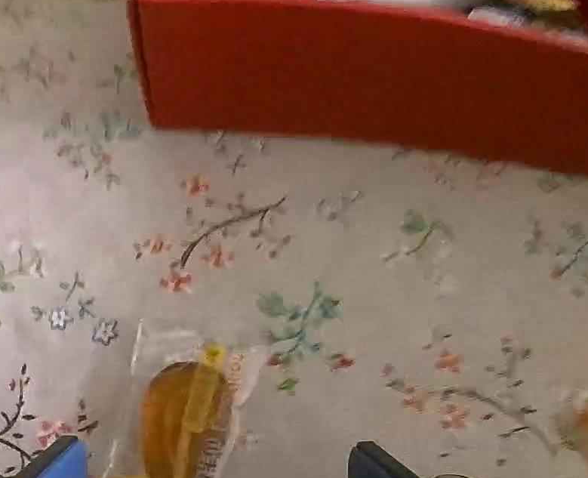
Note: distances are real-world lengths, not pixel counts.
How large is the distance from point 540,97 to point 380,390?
0.445 feet

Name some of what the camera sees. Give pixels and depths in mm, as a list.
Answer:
- yellow bread packet (178,461): 130 mm
- floral-clothed tabletop (299,264): 203 mm

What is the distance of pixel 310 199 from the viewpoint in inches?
8.71

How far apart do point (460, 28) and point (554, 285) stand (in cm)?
10.3

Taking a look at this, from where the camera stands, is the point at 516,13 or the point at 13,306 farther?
the point at 516,13

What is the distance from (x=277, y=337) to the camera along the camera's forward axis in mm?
186

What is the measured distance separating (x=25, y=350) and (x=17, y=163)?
92mm

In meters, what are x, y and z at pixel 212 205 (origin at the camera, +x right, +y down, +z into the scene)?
(-0.031, -0.013, 0.216)

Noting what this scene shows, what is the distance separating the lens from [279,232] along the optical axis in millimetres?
211

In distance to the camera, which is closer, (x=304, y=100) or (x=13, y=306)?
(x=13, y=306)

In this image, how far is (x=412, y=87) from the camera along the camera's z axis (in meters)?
0.216

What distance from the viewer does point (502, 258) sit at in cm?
21.2

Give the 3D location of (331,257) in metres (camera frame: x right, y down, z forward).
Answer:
(0.014, 0.006, 0.206)

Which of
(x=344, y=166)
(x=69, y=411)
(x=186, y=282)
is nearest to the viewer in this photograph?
(x=69, y=411)

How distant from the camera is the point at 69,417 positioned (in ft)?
0.539

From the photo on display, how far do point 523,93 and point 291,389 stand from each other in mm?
148

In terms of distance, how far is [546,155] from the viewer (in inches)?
9.36

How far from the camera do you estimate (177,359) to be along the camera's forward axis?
0.178 m
